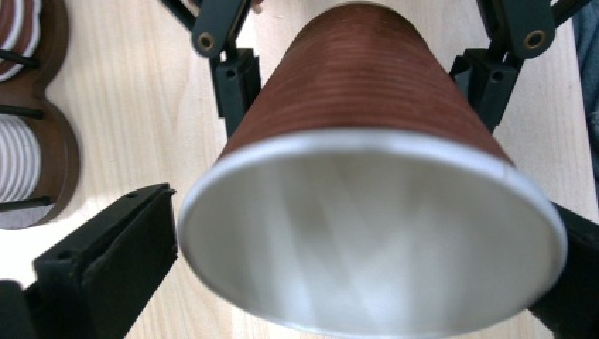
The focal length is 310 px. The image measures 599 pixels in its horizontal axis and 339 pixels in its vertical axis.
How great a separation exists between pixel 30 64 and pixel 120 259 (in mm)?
240

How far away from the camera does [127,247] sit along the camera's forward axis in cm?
6.5

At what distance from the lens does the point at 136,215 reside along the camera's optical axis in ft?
0.23

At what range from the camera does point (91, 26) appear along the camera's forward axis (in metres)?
0.23

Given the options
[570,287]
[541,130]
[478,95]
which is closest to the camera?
[570,287]

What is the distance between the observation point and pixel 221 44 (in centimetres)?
9.1

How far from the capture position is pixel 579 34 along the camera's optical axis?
200 millimetres

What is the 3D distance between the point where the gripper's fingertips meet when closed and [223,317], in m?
0.16

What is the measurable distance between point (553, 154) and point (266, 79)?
0.18 meters

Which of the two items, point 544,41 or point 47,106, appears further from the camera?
point 47,106

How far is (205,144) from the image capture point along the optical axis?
0.22 metres

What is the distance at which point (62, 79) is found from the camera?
235 mm

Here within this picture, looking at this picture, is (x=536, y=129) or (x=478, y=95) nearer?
(x=478, y=95)

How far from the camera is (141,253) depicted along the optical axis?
0.07 m

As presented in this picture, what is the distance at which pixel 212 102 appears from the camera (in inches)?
8.49

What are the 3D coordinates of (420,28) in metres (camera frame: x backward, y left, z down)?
(-0.192, -0.076, -0.089)

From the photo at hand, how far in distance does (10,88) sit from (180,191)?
15.1cm

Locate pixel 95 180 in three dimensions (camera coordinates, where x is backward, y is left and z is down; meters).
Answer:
(-0.233, 0.156, 0.008)

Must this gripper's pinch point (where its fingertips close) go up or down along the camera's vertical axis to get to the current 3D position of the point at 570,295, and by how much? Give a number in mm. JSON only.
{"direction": "down", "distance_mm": 18}

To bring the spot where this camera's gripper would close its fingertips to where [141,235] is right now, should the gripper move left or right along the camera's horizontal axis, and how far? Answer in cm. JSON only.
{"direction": "left", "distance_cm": 4.5}

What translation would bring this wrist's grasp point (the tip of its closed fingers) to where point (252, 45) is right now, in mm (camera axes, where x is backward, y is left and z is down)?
(-96, 42, -93)

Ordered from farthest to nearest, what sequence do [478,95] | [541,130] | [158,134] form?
[158,134]
[541,130]
[478,95]

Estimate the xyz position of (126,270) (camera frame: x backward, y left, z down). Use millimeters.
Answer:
(-65, 37, 21)

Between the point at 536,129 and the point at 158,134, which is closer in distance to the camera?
the point at 536,129

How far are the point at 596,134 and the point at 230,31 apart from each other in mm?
236

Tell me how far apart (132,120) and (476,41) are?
9.45 inches

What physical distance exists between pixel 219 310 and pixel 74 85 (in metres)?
0.20
